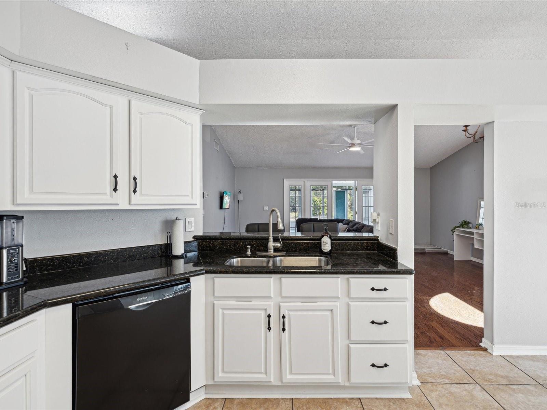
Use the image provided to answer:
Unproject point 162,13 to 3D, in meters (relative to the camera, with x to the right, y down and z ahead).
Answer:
(-0.75, -1.30, 2.09)

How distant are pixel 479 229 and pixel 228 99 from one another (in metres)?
6.30

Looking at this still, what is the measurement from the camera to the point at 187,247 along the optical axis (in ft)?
8.84

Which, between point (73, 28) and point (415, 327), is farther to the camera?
point (415, 327)

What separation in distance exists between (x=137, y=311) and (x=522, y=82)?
311 cm

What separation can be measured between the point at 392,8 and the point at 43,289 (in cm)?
264

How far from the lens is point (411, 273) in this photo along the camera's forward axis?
2057 mm

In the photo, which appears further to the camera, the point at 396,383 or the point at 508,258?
the point at 508,258

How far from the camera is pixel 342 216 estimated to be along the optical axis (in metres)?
9.60

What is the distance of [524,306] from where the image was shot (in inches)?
106

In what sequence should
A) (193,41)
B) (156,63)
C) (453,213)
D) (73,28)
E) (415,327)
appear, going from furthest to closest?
1. (453,213)
2. (415,327)
3. (193,41)
4. (156,63)
5. (73,28)

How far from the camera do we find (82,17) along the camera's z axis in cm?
179

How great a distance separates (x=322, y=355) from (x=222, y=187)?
551 cm

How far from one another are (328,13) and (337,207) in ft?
25.7

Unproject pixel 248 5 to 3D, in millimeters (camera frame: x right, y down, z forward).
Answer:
(-163, -1297, 2010)

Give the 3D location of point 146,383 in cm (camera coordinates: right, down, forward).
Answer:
(-71, 100, 173)

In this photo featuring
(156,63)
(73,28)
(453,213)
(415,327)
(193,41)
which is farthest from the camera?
(453,213)

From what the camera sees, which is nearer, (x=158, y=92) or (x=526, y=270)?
(x=158, y=92)

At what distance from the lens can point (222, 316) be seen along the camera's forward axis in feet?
6.76

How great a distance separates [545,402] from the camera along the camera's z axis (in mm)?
2023

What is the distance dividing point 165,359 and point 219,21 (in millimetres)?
2258

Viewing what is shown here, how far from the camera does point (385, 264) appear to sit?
85.9 inches

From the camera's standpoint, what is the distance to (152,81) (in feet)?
6.78
